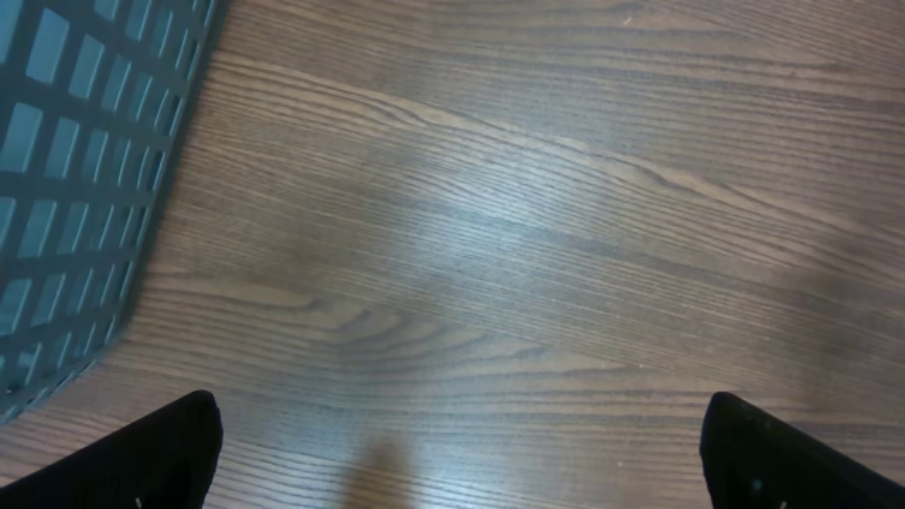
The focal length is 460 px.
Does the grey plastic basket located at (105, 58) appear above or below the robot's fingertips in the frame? above
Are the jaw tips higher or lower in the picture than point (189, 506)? higher
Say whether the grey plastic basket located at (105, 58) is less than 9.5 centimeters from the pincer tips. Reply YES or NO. NO
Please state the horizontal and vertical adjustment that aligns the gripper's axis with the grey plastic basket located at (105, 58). left: 15.4 centimeters; up: 6.2 centimeters
